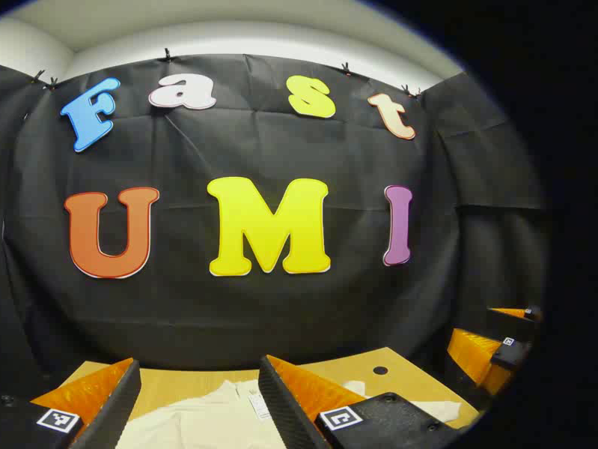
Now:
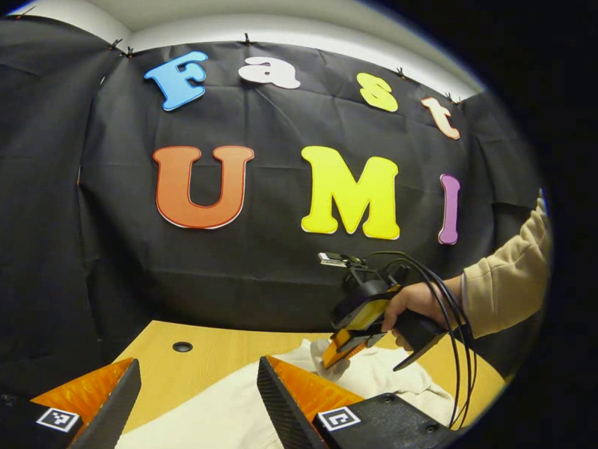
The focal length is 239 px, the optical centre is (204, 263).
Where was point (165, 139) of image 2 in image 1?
[75, 185]
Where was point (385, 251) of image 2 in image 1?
[314, 284]
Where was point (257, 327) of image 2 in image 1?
[180, 366]
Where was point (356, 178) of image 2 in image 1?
[273, 208]
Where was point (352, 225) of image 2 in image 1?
[269, 263]
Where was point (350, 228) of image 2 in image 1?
[267, 267]
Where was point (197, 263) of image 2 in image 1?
[112, 311]
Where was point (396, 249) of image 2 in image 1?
[328, 280]
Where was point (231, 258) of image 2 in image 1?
[142, 305]
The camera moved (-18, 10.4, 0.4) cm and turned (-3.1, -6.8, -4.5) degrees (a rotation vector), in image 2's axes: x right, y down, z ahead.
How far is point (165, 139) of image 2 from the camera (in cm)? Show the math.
Match in image 1: (75, 185)
Lens distortion: too large to triangulate
Depth ≈ 66.0 cm
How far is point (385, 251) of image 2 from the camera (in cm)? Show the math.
Match in image 1: (314, 284)
Lens distortion: too large to triangulate
Depth ≈ 57.2 cm
